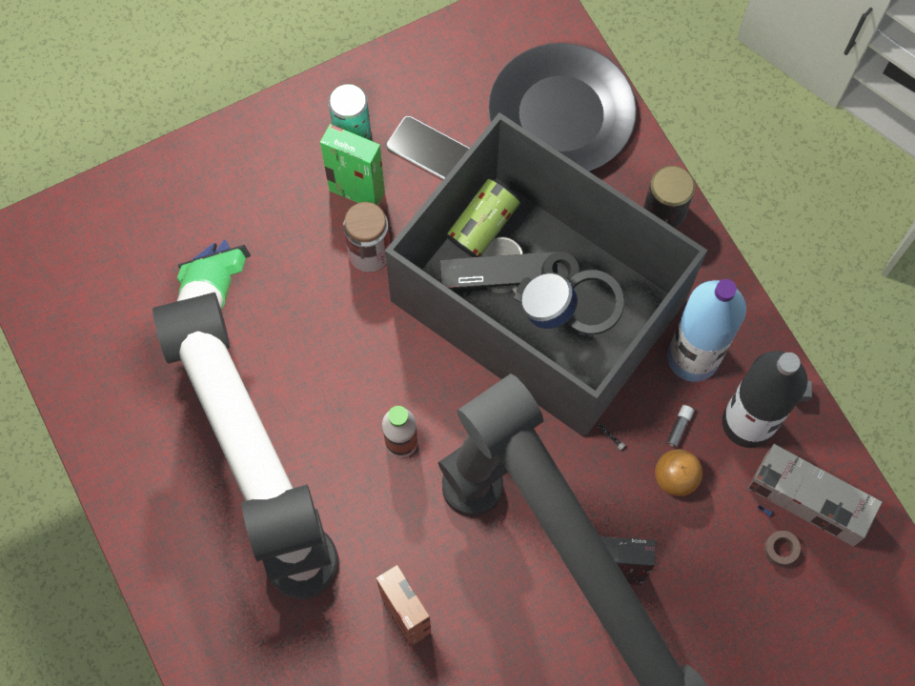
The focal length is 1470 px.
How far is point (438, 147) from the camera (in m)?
2.57
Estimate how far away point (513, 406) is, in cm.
181.4
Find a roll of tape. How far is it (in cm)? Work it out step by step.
Location: (789, 540)
Edges: (769, 560), (794, 536)
Span in pixels = √((794 − 769)² + (560 − 536)²) = 35 px
True span ≈ 5.7 cm
Depth = focal length × true span / span in pixels = 1470 × 5.7 / 35 = 239.4 cm
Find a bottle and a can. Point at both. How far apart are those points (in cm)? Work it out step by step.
Bottle: at (706, 330), depth ≈ 221.3 cm
Can: at (670, 194), depth ≈ 242.6 cm
Offset across the image ≈ 22.7 cm
Depth offset = 242.6 − 221.3 = 21.3 cm
Straight-line distance = √(offset across the image² + depth offset²) = √(22.7² + 21.3²) = 31.1 cm
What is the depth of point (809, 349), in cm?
341.4
